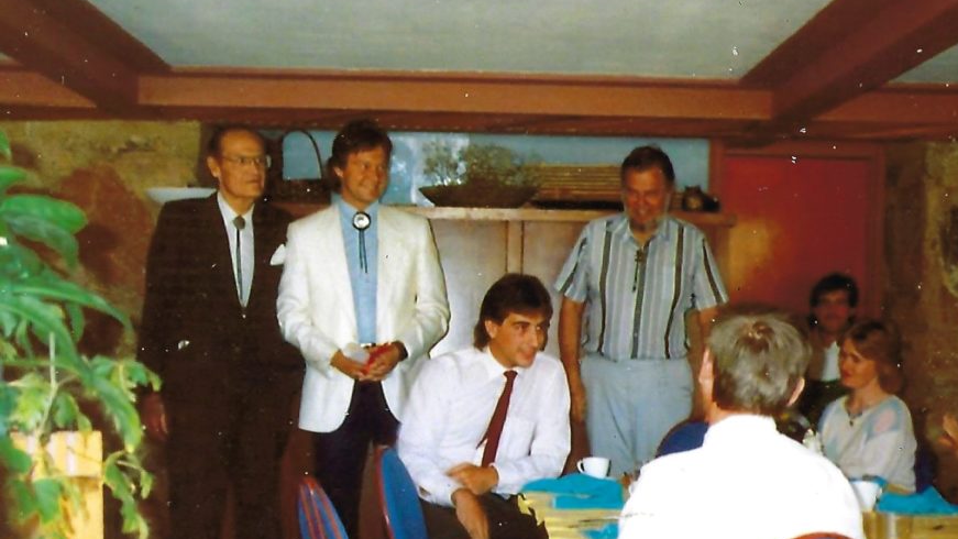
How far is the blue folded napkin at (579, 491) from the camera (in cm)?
311.7
